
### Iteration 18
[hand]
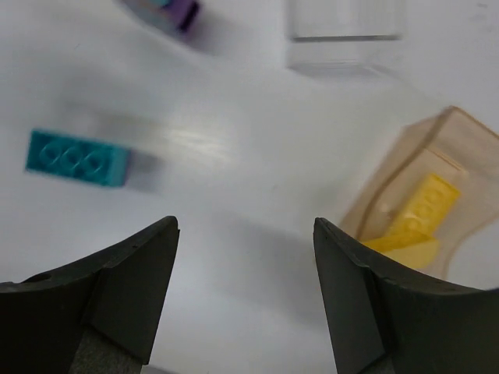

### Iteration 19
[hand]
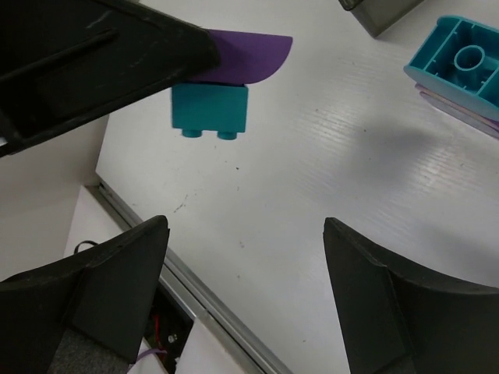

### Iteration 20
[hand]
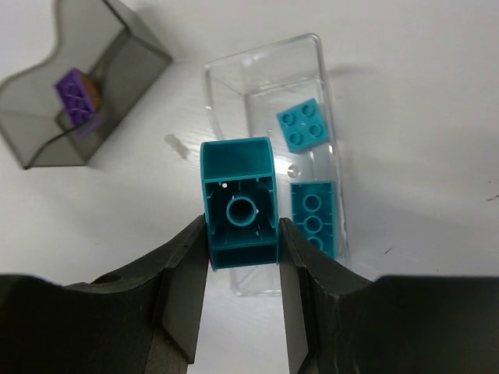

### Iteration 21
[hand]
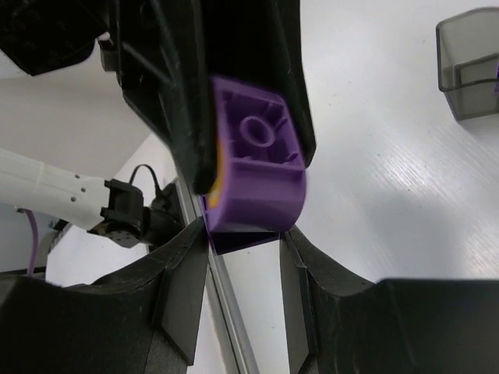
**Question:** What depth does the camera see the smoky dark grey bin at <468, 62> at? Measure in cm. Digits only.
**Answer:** 32.4

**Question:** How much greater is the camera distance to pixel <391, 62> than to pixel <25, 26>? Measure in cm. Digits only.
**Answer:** 19.8

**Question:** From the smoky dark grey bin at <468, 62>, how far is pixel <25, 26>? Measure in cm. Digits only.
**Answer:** 39.5

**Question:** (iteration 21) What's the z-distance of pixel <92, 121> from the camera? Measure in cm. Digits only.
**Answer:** 66.9

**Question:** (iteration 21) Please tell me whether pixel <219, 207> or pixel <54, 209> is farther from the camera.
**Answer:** pixel <54, 209>

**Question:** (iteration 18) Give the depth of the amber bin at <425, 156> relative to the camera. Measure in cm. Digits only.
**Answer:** 27.5

